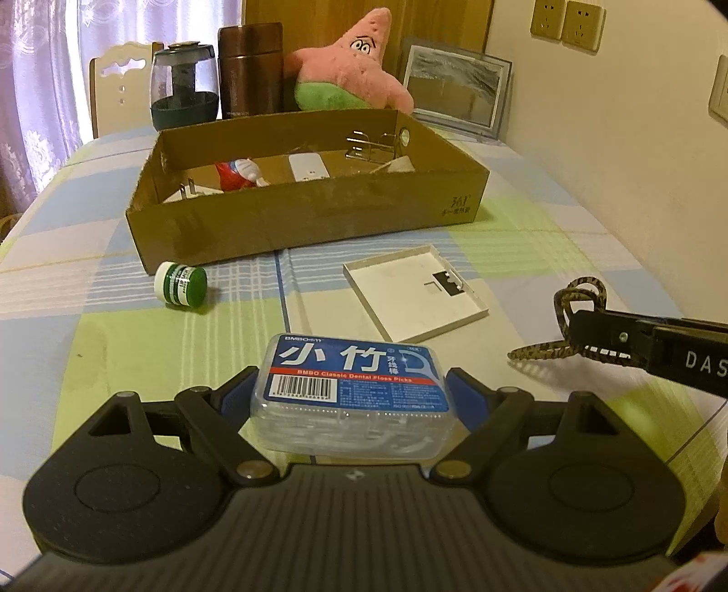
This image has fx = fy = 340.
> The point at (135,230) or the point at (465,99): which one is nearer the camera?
The point at (135,230)
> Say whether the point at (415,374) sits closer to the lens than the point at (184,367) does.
Yep
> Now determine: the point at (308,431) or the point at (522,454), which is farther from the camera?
The point at (308,431)
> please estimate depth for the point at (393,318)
Approximately 9.6 in
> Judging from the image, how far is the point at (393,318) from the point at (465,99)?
Approximately 20.7 in
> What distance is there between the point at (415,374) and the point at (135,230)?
Approximately 8.8 in
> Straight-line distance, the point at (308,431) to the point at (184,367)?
Approximately 4.9 in
